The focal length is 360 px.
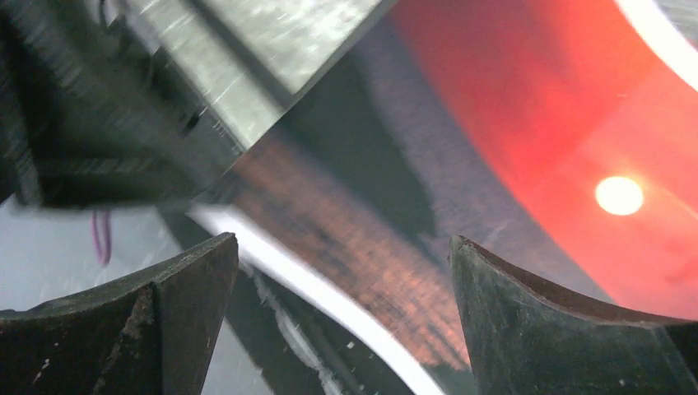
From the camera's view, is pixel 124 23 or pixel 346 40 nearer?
pixel 346 40

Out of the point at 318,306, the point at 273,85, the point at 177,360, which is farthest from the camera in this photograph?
the point at 273,85

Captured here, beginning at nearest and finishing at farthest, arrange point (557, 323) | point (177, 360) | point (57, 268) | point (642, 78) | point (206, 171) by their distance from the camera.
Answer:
point (557, 323) → point (177, 360) → point (206, 171) → point (642, 78) → point (57, 268)

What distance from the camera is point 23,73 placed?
13.2 centimetres

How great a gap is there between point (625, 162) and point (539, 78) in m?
0.085

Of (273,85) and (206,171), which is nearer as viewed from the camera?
(206,171)

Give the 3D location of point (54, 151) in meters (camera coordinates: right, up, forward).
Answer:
(-0.129, 0.019, 0.151)

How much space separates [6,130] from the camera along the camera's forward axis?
0.438 feet

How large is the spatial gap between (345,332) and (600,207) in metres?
0.217

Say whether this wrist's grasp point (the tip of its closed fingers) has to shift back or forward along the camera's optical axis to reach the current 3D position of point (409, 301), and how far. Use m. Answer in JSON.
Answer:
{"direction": "forward", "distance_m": 0.138}

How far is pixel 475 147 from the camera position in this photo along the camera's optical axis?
0.927 feet

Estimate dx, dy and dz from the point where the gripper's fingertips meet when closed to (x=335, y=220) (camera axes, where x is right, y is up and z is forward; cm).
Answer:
(-1.2, -0.3, 16.8)

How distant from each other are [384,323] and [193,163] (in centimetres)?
19.8

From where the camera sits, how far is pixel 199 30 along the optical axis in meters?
0.404

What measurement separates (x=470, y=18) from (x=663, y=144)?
0.169 m

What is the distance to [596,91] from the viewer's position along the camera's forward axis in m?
0.256

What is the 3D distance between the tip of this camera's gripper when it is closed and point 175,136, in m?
0.096

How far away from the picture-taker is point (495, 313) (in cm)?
9.8

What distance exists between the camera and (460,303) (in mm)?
131

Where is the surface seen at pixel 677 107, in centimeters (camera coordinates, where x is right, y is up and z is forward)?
(21.5, 5.9, 23.6)

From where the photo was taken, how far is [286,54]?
357 millimetres

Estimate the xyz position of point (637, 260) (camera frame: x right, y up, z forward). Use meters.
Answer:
(0.187, -0.043, 0.235)

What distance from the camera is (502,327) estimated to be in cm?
9.3

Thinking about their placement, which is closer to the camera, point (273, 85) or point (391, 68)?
point (391, 68)

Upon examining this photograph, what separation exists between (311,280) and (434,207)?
0.126 metres

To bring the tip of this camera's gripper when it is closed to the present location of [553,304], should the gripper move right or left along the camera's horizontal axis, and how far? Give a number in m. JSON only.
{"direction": "right", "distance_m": 0.047}

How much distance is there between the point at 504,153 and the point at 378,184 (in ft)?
0.340
